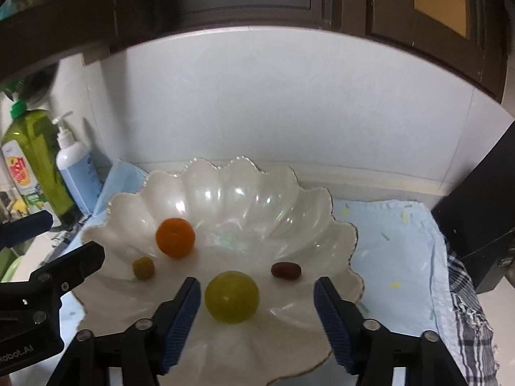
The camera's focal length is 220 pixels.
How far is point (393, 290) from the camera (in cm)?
21.9
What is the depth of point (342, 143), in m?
0.282
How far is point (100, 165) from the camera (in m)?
0.328
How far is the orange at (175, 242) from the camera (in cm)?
25.2
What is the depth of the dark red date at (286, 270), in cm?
23.5
